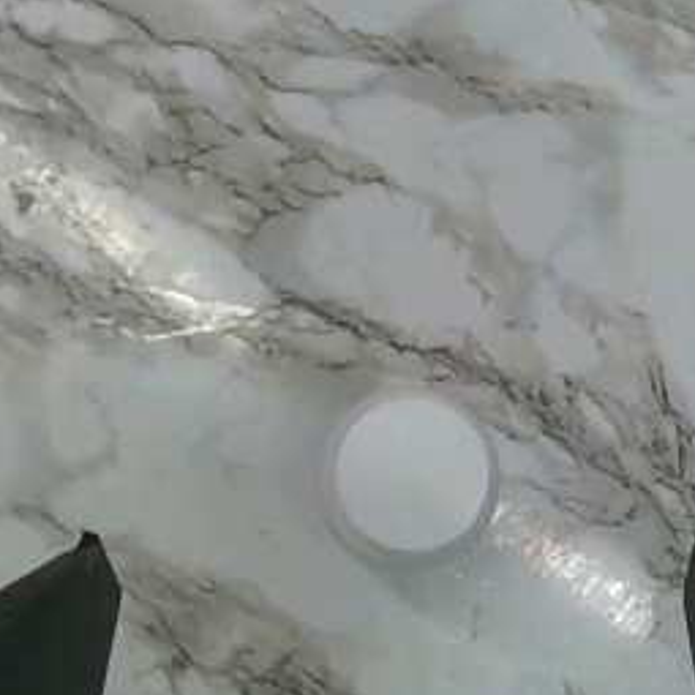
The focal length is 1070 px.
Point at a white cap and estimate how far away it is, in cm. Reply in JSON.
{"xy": [412, 467], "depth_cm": 26.6}
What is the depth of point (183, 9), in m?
0.36
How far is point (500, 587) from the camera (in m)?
0.35
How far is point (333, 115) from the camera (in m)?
0.36
